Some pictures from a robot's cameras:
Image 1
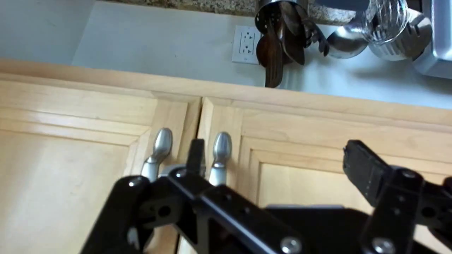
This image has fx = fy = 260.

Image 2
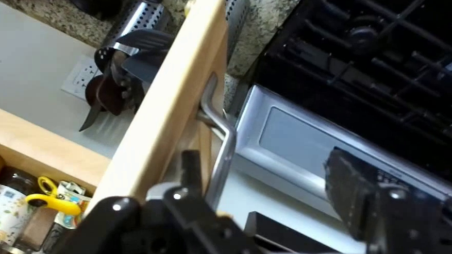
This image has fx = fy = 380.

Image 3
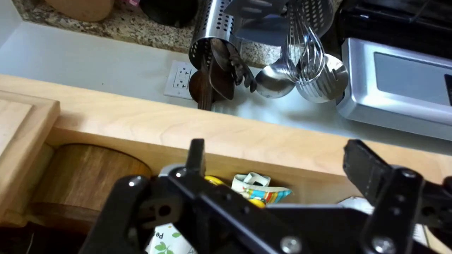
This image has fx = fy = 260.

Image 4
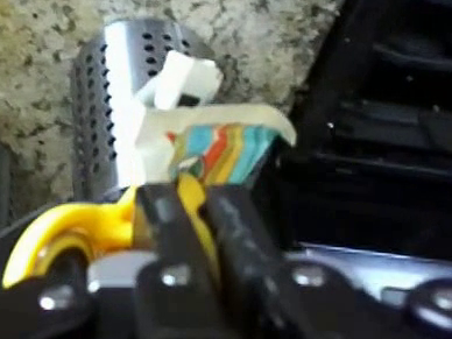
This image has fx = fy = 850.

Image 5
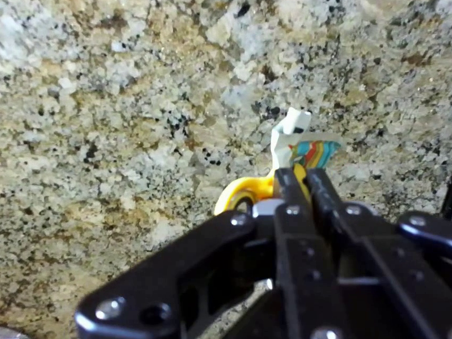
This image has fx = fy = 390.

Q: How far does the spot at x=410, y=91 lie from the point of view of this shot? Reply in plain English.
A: The spot at x=410, y=91 is at a depth of 327 mm.
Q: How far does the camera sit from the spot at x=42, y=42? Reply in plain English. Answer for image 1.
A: The depth at the spot at x=42, y=42 is 536 mm.
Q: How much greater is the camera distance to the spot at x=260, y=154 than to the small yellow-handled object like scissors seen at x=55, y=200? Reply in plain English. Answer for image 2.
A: The depth gap between the small yellow-handled object like scissors seen at x=55, y=200 and the farther spot at x=260, y=154 is 280 mm.
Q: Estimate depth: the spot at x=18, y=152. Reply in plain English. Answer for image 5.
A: From the lens, the spot at x=18, y=152 is about 348 mm away.
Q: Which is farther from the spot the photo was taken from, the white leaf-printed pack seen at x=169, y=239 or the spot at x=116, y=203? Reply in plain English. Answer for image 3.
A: Looking at the white leaf-printed pack seen at x=169, y=239 and the spot at x=116, y=203, the one further back is the white leaf-printed pack seen at x=169, y=239.
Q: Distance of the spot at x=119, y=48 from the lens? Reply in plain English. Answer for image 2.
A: The spot at x=119, y=48 sits 776 mm from the camera.
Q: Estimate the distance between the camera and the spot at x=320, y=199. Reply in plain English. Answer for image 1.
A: Along the camera's viewing axis, the spot at x=320, y=199 is 221 mm out.
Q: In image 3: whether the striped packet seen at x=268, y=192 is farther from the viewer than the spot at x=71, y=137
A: Yes.
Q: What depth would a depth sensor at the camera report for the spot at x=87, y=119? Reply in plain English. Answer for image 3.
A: The distance between the lens and the spot at x=87, y=119 is 211 mm.
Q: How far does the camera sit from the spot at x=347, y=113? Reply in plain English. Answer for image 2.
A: Relative to the camera, the spot at x=347, y=113 sits at a depth of 937 mm.
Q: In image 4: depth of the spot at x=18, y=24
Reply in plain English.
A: Relative to the camera, the spot at x=18, y=24 sits at a depth of 661 mm.
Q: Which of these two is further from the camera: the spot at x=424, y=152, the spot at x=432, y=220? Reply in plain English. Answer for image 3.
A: Between the spot at x=424, y=152 and the spot at x=432, y=220, the object deeper in the scene is the spot at x=424, y=152.
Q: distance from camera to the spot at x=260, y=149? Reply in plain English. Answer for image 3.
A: Judging by eye, the spot at x=260, y=149 is 223 mm from the camera.
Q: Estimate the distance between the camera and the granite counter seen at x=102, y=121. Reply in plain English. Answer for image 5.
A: The z-distance from the camera to the granite counter seen at x=102, y=121 is 334 mm.
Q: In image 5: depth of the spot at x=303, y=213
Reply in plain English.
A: The spot at x=303, y=213 sits 128 mm from the camera.
